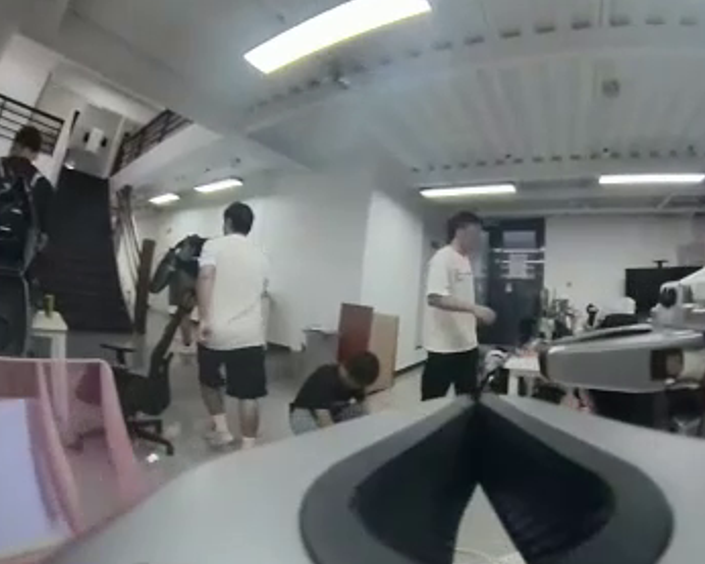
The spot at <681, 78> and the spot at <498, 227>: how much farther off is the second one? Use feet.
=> 12.1ft
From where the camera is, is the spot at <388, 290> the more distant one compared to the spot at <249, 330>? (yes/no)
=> Yes
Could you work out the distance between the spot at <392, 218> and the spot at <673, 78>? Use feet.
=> 11.1ft
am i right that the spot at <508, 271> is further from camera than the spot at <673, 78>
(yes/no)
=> Yes
